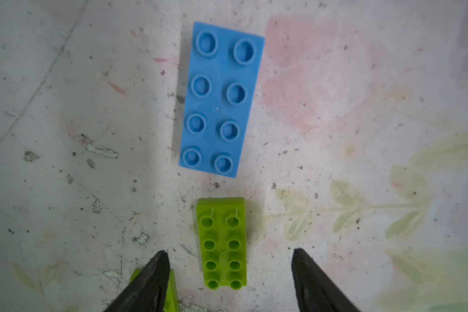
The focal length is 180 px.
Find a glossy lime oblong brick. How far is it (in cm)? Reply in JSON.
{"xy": [222, 243], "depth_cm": 12.2}
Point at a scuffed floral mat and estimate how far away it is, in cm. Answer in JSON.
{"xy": [340, 84], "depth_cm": 10.0}
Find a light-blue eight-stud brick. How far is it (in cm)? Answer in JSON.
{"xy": [220, 98], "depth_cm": 8.5}
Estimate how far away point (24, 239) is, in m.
0.140
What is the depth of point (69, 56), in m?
0.100
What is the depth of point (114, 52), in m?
0.099
